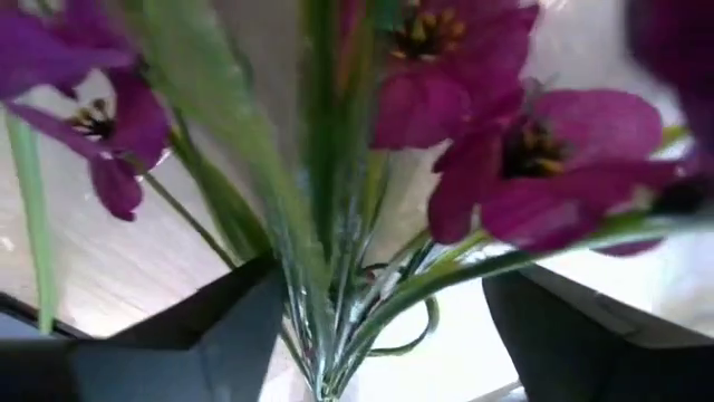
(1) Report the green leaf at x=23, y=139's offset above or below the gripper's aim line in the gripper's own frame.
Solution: 3.6 cm up.
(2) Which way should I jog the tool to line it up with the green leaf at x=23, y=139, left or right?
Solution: Left.
